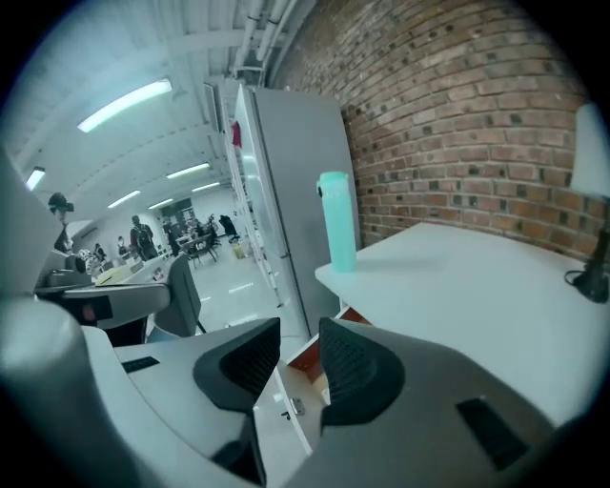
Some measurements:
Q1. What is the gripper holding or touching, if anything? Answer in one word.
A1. Nothing

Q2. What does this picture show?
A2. A robot gripper's wrist camera looks over a white table with a teal bottle and a lamp beside a brick wall, with a tall grey cabinet and a busy, brightly lit workspace in the background.

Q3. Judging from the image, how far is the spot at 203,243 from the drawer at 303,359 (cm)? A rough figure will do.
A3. 423 cm.

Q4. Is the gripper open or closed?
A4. The gripper is open, with a gap between its two black fingertips.

